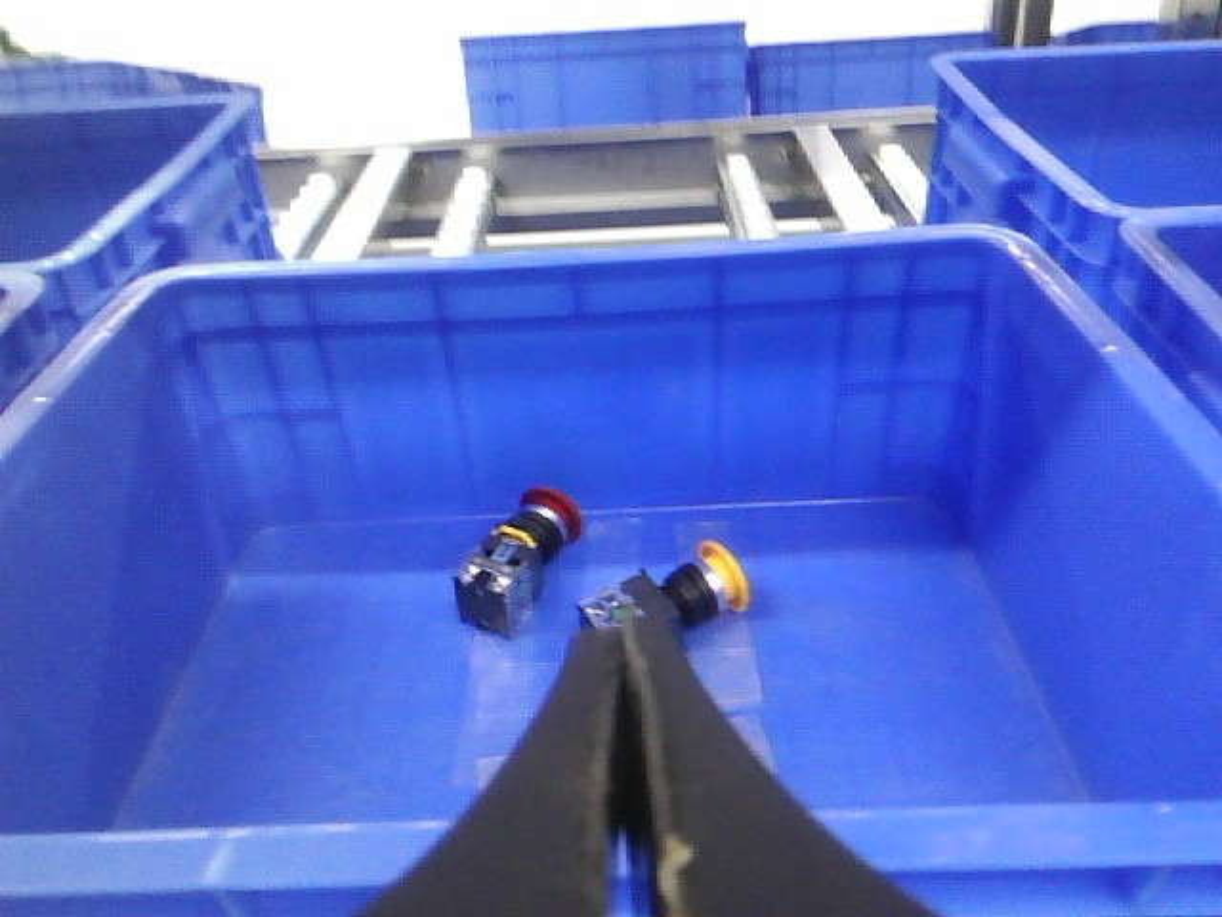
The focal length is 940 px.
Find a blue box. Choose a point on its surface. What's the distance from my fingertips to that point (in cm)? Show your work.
Where the fingertips would meet: at (629, 694), depth ≈ 11.7 cm
Blue box: at (634, 75), depth ≈ 142.0 cm
Ahead = object depth - fingertip depth = 142.0 - 11.7 = 130.3 cm
Right of the fingertips ≈ 4.2 cm
Down from the fingertips ≈ -57.4 cm
Total distance = sqrt(ahead^2 + right^2 + down^2) = sqrt(130.3^2 + 4.2^2 + (-57.4)^2) = 142.4 cm
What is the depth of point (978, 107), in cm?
63.0
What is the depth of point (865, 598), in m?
0.478
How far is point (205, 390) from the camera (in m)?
0.488
